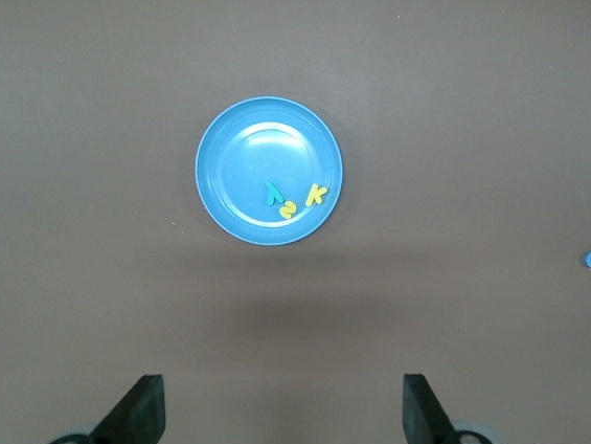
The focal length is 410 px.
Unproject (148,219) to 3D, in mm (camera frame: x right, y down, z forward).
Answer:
(-211, -3, 588)

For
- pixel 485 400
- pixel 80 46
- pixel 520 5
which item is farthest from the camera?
pixel 485 400

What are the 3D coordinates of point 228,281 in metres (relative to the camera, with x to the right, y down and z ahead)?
(-0.097, 0.087, 0.595)

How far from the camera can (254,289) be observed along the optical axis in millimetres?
595

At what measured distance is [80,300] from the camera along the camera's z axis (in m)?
0.61

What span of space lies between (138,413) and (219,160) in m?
0.46

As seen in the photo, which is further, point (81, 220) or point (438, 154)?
point (81, 220)

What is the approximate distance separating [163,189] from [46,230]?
186mm

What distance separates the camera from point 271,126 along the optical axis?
55.6cm

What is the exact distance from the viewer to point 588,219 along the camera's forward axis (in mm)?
557

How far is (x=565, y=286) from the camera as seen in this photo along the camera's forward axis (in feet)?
1.87

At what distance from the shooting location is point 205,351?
612 millimetres

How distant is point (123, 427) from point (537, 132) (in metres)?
0.60

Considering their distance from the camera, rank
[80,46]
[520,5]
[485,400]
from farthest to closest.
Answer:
1. [485,400]
2. [80,46]
3. [520,5]

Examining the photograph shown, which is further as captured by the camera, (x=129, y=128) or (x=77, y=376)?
(x=77, y=376)

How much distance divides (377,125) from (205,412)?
501 mm

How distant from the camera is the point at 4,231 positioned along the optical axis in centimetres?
60.1

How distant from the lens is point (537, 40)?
52.7 centimetres

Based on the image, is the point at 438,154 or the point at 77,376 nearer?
the point at 438,154

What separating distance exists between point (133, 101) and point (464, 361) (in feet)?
2.00

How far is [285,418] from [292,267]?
0.24m

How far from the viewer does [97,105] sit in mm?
569

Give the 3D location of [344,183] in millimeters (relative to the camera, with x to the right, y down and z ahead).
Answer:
(69, -53, 567)
